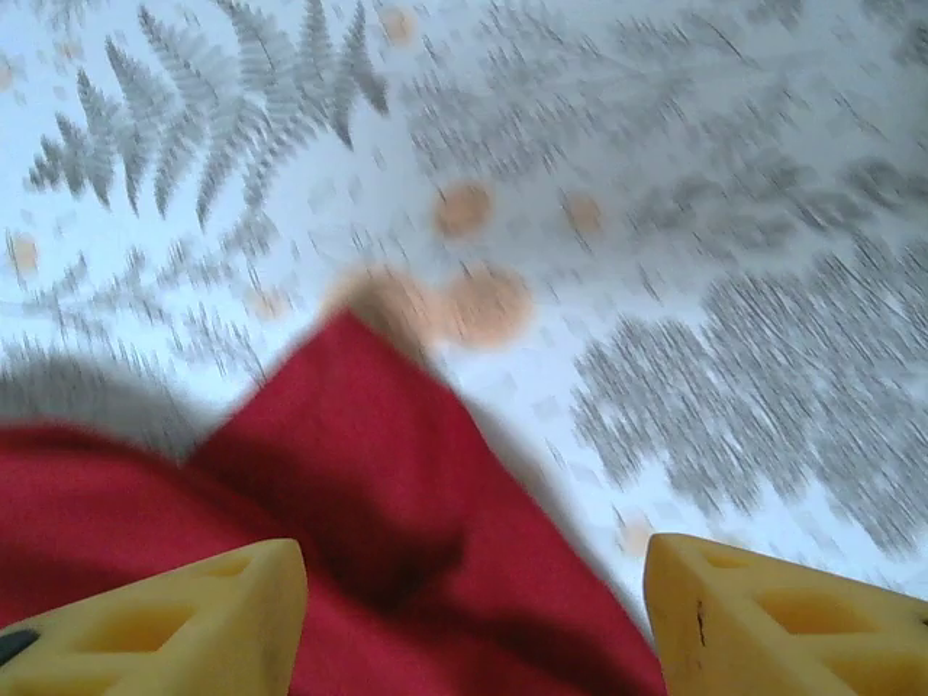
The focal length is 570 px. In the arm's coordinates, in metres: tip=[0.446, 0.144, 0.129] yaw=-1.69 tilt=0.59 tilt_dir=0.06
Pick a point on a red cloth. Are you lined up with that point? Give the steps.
Red cloth: pixel (450, 590)
Spot straight below the gripper: (507, 491)
Offset right in the picture ≈ -0.020 m
Offset up in the picture ≈ -0.033 m
Picture right, in the arm's axes = (cos(yaw), sin(yaw)) = (cos(-1.69), sin(-1.69)) = (-0.119, -0.993)
Picture up, in the arm's axes = (-sin(yaw), cos(yaw)) = (0.993, -0.119)
Move = offset right × picture right + offset up × picture up = -0.020 × (-0.119, -0.993) + (-0.033) × (0.993, -0.119) = (-0.030, 0.024) m
Goal = tip + move = (0.446, 0.144) + (-0.030, 0.024) = (0.416, 0.168) m
Length of the move = √((-0.030)² + 0.024²) = 0.038 m
Lined up (within 0.02 m)? 0.038 ≥ 0.02, so no
